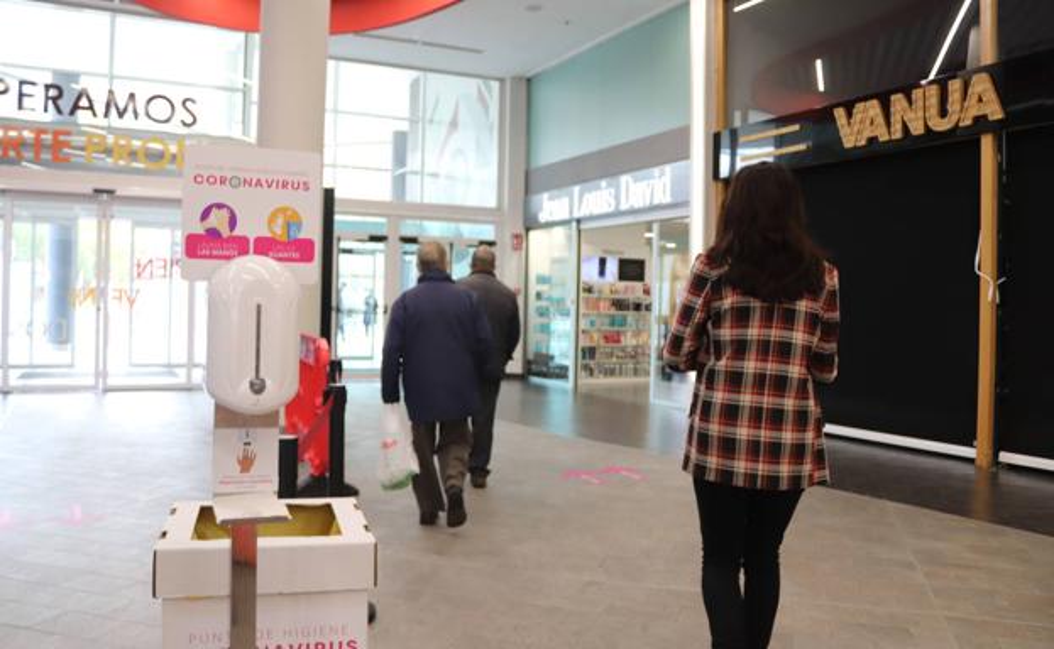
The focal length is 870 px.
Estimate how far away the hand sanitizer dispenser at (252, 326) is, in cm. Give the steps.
Edge pixels: (255, 255), (251, 415)
Real span ~ 32.5 cm
Span in the image = sqrt((255 - 251)**2 + (415 - 255)**2) = 160 px
Distance = focal length * real span / span in the image = 870 * 32.5 / 160 = 176.7 cm
